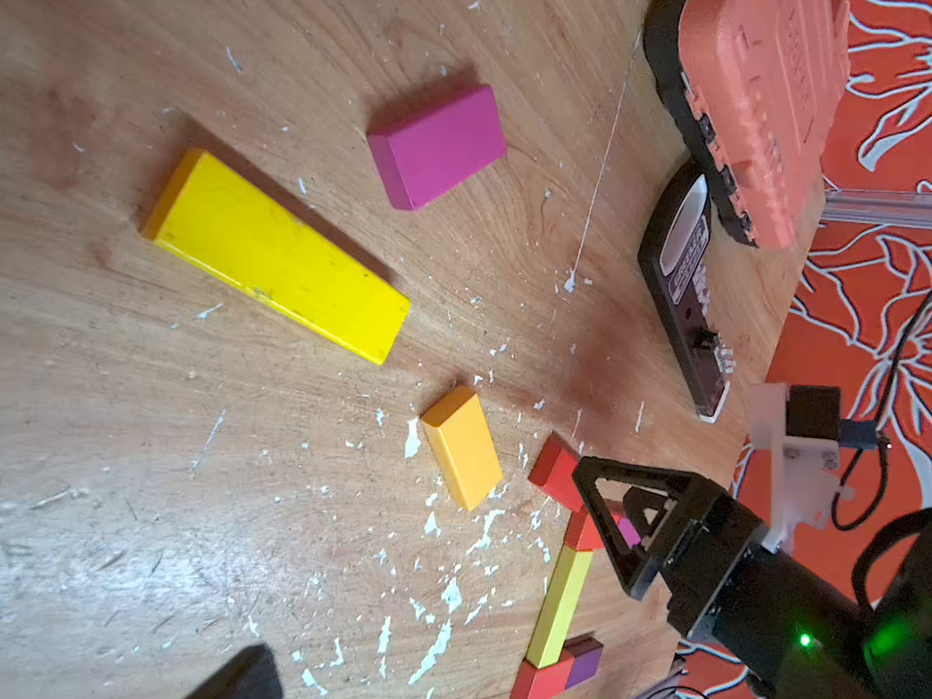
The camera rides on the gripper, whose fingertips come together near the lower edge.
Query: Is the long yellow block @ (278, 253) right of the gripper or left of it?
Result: left
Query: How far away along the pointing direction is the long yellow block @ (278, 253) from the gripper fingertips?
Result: 4.4 in
